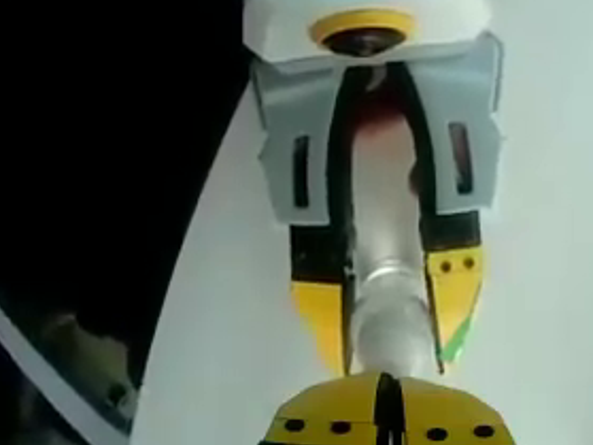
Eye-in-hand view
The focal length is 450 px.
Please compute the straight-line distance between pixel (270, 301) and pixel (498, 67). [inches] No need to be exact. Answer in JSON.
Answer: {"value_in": 7}
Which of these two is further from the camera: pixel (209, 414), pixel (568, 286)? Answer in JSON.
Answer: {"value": "pixel (209, 414)"}
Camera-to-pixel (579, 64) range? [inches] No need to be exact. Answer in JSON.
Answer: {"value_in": 8}
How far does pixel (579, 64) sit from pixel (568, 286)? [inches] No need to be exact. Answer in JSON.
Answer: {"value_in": 5}
